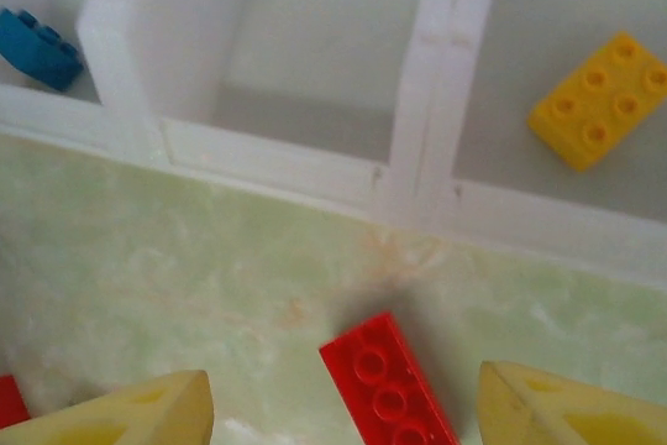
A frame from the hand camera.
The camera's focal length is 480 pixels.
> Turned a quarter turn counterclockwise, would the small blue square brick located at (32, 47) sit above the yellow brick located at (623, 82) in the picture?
no
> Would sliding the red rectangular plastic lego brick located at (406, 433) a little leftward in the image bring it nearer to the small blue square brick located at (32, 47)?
yes
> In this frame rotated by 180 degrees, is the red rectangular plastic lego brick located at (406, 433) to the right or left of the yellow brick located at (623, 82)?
right
